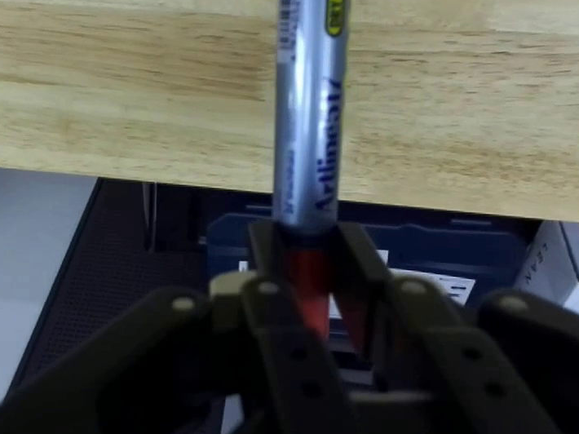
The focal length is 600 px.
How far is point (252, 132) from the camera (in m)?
0.36
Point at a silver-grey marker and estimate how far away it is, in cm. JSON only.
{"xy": [320, 112], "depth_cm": 14.2}
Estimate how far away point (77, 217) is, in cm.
113.3
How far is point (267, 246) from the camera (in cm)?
15.3
